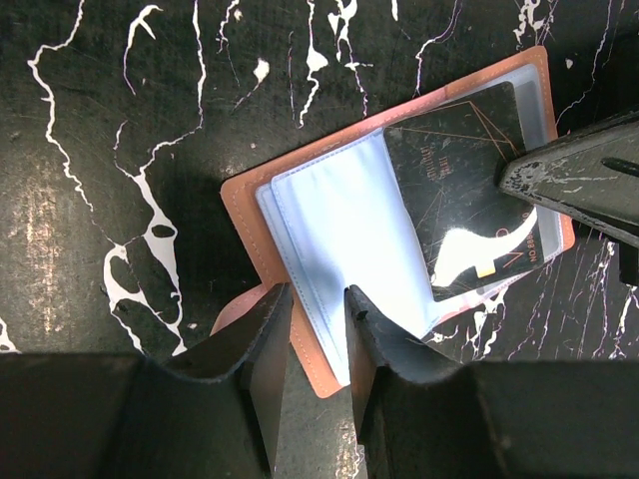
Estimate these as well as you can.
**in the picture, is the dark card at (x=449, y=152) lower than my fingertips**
No.

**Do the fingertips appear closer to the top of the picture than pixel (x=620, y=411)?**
Yes.

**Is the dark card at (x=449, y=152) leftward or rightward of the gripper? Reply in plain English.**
Measured against the claw, the dark card at (x=449, y=152) lies right.

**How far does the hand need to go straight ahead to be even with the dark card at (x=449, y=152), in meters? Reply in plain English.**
Ignoring sideways offset, the dark card at (x=449, y=152) is ahead of the fingertips along the gripper's axis by 0.052 m.

